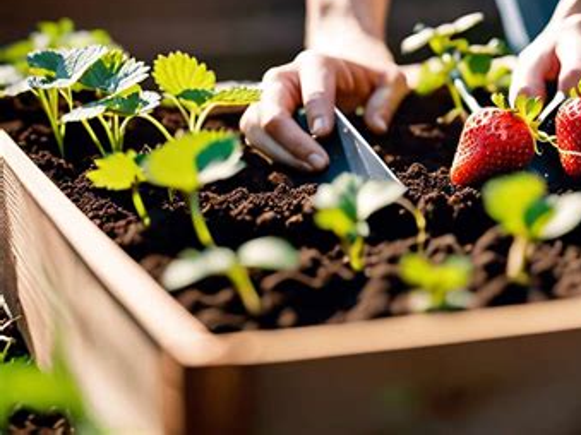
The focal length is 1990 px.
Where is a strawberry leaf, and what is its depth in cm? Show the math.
Position in the image: (194, 160)
Endpoints: (146, 173), (239, 149)
Size in pixels = √((239 − 146)² + (173 − 149)²) = 96 px
Actual size ≈ 4.3 cm
Distance from the camera = focal length × actual size / size in pixels = 1990 × 4.3 / 96 = 89.1 cm
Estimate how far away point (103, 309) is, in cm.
88.5
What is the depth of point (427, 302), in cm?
85.3
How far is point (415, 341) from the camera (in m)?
0.818
